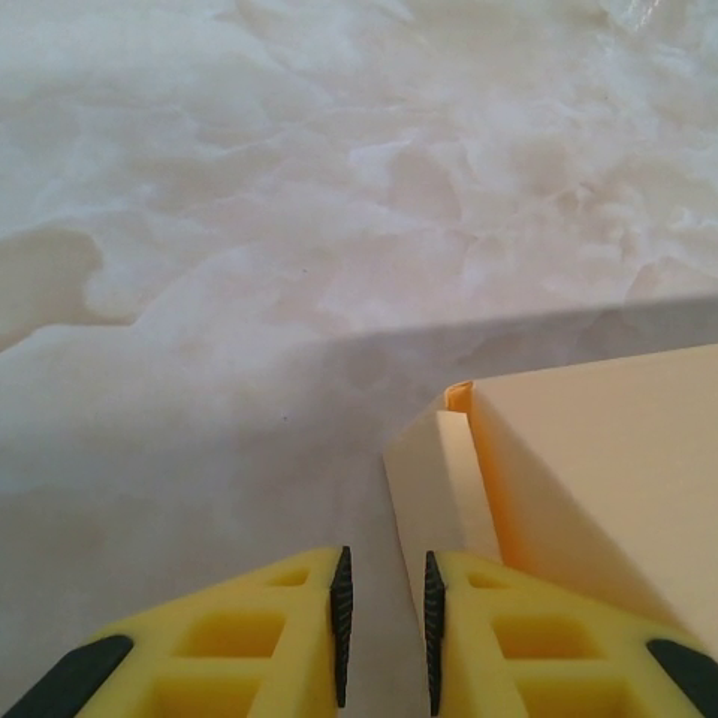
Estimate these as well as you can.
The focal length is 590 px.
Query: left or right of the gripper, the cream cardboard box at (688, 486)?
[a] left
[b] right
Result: b
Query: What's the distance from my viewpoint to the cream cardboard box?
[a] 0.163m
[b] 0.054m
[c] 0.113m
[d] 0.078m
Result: c
